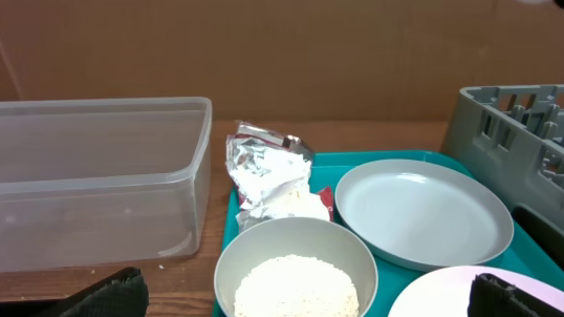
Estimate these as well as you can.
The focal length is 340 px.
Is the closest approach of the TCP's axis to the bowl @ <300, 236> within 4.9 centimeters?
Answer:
no
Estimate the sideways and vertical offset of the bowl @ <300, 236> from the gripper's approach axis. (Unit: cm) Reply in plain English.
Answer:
The sideways and vertical offset from the gripper's axis to the bowl @ <300, 236> is 0.8 centimeters to the left and 11.7 centimeters down.
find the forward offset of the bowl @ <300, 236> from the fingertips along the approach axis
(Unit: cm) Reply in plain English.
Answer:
The forward distance from the fingertips along the tool axis to the bowl @ <300, 236> is 17.4 centimeters.
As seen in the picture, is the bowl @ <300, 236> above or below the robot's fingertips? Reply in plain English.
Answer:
The bowl @ <300, 236> appears above the robot's fingertips in the picture.
